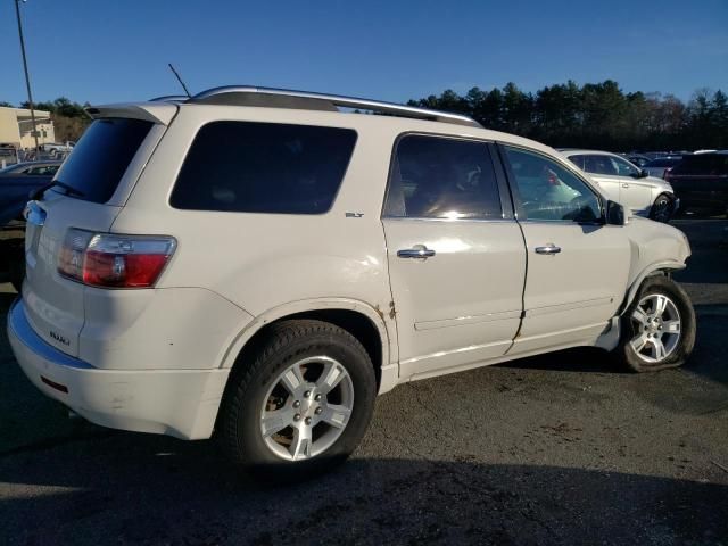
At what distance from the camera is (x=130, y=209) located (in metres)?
2.55

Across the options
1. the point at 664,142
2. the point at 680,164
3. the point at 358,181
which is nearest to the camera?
the point at 358,181

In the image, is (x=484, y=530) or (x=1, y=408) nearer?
(x=484, y=530)

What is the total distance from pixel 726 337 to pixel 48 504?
18.6ft

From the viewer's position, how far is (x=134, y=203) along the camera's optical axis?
8.43 ft

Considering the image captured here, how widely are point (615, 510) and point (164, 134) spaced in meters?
2.78

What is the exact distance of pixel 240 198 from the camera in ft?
9.12

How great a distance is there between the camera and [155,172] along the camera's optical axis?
104 inches

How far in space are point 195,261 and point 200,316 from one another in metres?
0.25

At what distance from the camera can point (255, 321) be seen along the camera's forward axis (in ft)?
8.87

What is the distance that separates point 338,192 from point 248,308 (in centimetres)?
79

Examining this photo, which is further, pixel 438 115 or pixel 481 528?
pixel 438 115

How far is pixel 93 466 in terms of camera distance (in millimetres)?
3160

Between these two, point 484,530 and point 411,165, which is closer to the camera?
point 484,530

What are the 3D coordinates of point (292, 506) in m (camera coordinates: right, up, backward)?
(-0.34, -1.13, -2.83)

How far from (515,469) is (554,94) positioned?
68.3 metres

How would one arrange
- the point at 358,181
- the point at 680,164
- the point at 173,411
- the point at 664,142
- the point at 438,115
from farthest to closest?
the point at 664,142 > the point at 680,164 > the point at 438,115 > the point at 358,181 > the point at 173,411

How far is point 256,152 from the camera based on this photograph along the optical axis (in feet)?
9.43

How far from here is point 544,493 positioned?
2.99 metres

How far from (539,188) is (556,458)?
178 centimetres

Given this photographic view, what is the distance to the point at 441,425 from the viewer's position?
3.73m

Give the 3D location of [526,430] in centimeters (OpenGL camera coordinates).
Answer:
(102, -99, -370)

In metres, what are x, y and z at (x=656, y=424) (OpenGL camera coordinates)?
(1.89, -0.98, -3.80)
